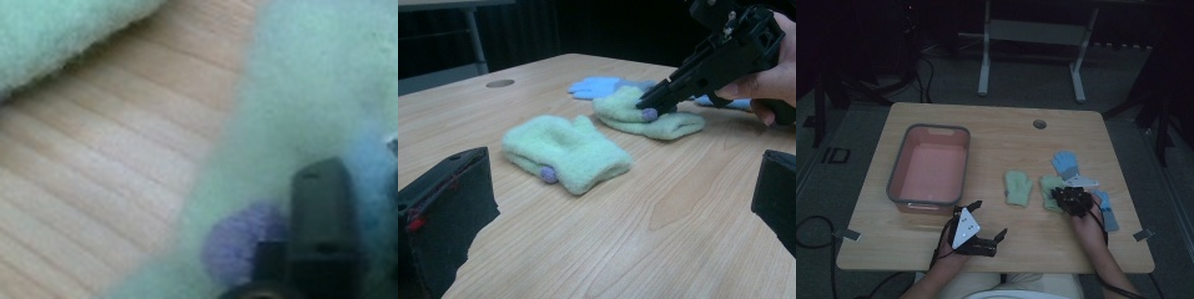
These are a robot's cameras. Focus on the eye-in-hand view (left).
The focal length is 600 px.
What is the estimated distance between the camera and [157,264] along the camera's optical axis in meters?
0.105

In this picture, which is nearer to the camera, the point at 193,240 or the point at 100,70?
the point at 193,240

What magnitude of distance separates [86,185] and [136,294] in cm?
3.9

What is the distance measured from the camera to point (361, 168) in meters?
0.085

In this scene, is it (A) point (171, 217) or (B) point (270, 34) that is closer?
(B) point (270, 34)

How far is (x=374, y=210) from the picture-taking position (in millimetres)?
82

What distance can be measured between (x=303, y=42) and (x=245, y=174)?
0.91 inches

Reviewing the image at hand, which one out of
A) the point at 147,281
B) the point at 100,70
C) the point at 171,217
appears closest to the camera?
the point at 147,281

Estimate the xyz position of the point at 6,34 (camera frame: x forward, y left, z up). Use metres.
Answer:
(0.129, 0.037, 0.023)

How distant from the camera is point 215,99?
5.48 inches

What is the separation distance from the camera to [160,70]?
0.478 feet

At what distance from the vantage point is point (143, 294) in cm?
9.5

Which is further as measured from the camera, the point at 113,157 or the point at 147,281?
the point at 113,157

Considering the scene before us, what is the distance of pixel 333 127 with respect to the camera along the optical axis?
89 millimetres

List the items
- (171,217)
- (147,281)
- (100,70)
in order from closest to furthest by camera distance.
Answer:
(147,281)
(171,217)
(100,70)

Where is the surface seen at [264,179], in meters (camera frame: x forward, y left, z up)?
(0.094, -0.011, -0.005)

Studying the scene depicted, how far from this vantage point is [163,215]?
0.123 m

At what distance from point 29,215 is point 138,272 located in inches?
1.19

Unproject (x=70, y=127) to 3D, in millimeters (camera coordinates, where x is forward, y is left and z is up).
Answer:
(138, 27, 5)

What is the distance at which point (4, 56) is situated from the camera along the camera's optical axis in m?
0.128

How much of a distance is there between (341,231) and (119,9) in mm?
82

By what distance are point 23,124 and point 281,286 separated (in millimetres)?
90

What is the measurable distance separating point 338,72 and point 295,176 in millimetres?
19
